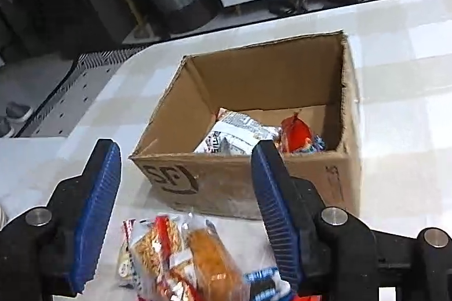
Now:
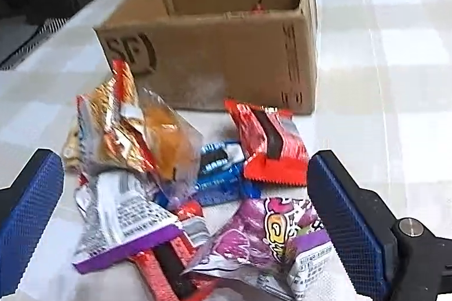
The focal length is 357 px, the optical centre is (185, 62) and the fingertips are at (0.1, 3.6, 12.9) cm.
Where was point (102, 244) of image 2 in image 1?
out of view
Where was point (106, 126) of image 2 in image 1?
[157, 277]
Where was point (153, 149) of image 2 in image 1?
[203, 292]
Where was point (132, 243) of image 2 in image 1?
out of view
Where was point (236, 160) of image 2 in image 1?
[283, 292]
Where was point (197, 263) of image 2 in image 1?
out of view
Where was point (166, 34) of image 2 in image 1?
[203, 166]
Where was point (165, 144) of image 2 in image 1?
[215, 292]
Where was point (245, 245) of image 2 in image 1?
out of view
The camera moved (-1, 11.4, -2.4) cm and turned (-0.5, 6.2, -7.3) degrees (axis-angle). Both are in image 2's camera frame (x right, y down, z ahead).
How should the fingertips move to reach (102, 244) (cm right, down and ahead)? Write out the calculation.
Match in image 1: out of view, so can't triangulate
Estimated depth ≈ 23.0 cm
Right of the camera ≈ -6.0 cm
Down from the camera ≈ 13.3 cm
From the fingertips = (right, down, depth) − fingertips = (-6.0, 13.3, 23.0) − (0.1, 3.6, 12.9) = (-6.1, 9.7, 10.1) cm
Is that point where the fingertips would close? no
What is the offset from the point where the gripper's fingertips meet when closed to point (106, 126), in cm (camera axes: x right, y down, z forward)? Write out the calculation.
Match in image 1: (157, 277)
Lens distortion: too large to triangulate
Estimated depth ≈ 26.4 cm
Right of the camera ≈ -6.0 cm
Down from the camera ≈ 4.9 cm
From the fingertips = (right, down, depth) − fingertips = (-6.0, 4.9, 26.4) − (0.1, 3.6, 12.9) = (-6.1, 1.3, 13.5) cm
Is that point where the fingertips would close? no
